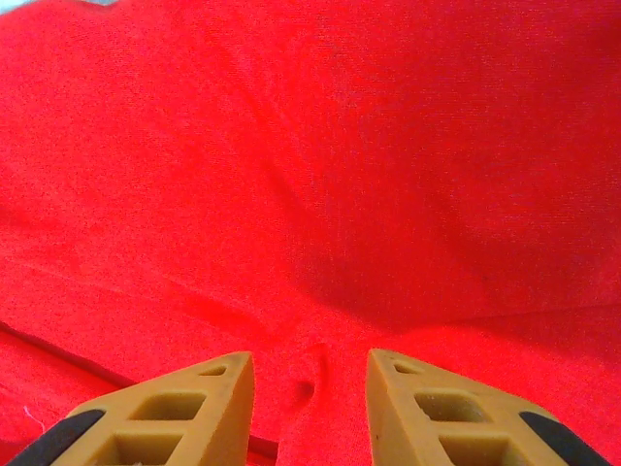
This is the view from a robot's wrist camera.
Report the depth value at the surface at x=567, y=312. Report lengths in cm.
10.6cm
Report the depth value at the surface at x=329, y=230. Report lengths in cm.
12.5cm
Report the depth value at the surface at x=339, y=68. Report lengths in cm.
11.3cm
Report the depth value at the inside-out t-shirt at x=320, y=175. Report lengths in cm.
12.2cm
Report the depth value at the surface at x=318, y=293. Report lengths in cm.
13.1cm
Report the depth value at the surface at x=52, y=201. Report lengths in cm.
16.6cm
